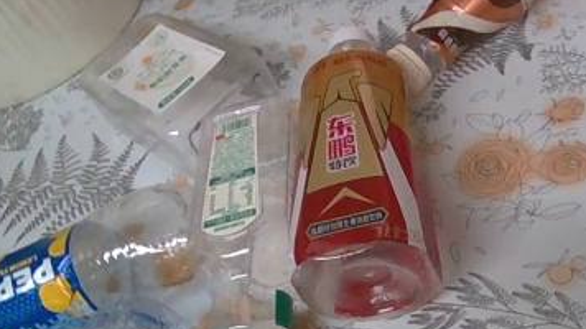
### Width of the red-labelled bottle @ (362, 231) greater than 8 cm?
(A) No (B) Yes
A

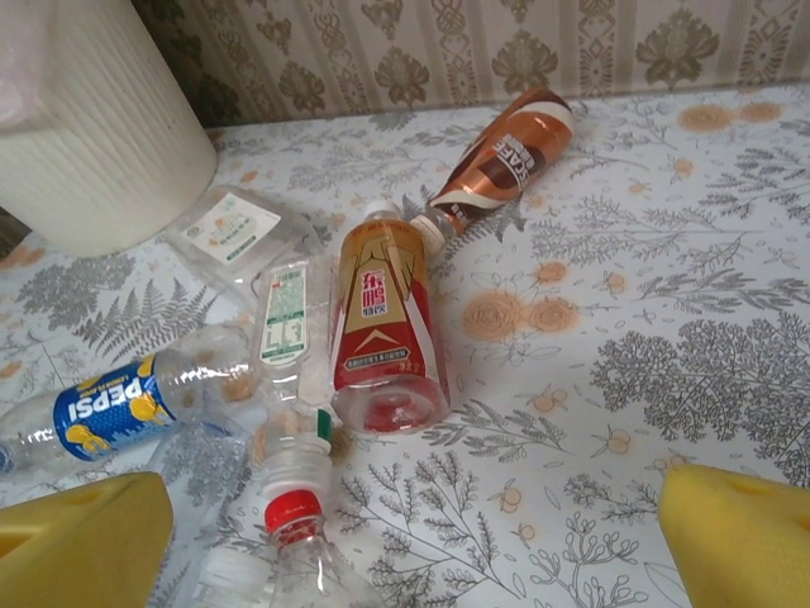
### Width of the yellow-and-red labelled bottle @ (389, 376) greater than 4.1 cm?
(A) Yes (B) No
A

